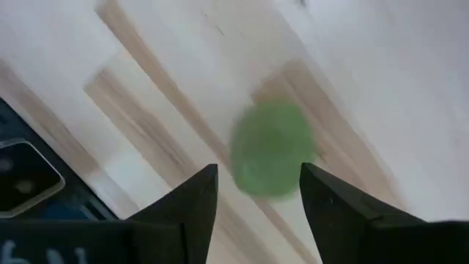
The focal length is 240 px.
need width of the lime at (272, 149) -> About 5.9 cm, judging by the image.
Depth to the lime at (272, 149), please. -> About 16.4 cm.
